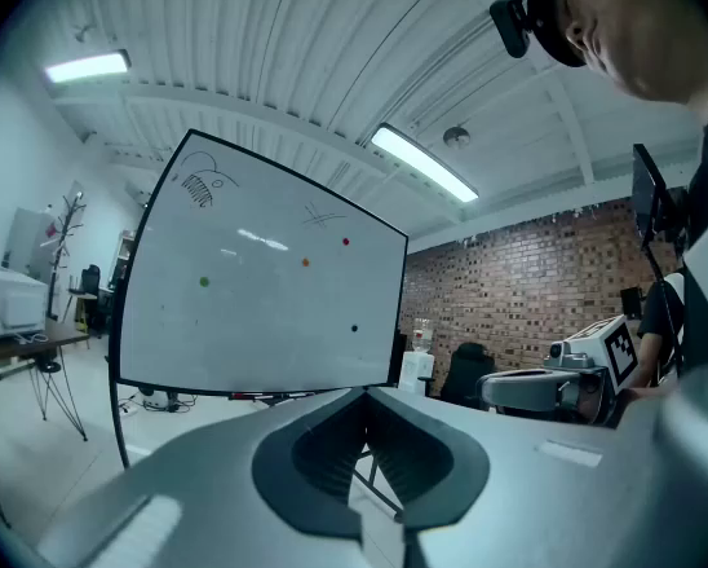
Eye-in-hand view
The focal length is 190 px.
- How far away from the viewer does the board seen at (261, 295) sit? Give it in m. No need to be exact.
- 0.67 m.
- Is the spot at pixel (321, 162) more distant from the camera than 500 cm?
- No.
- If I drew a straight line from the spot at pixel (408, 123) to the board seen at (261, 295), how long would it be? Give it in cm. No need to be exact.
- 190 cm.
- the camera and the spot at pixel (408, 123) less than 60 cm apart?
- No.
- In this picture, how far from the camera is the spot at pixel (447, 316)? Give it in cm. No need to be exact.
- 243 cm.
